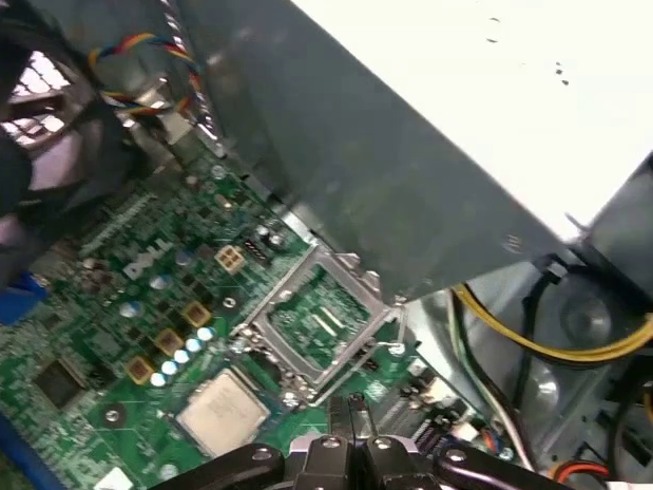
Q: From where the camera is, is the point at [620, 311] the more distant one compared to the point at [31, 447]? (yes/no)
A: yes
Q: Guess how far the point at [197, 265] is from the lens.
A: about 8.5 in
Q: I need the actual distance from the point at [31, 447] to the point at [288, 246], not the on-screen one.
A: about 6.0 in
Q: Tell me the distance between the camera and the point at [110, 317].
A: about 8.1 in
